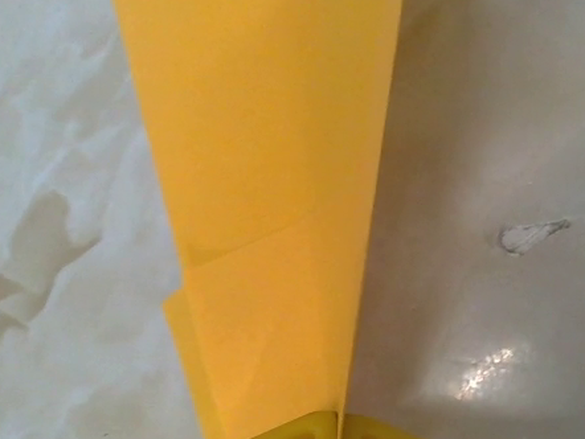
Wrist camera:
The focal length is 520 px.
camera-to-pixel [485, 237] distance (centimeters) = 9.7
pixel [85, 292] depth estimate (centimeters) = 14.1
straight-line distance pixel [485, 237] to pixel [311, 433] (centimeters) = 4.8
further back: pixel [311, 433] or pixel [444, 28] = pixel [444, 28]
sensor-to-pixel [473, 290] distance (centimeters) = 9.6
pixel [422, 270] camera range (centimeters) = 10.1
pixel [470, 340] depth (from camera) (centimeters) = 9.5
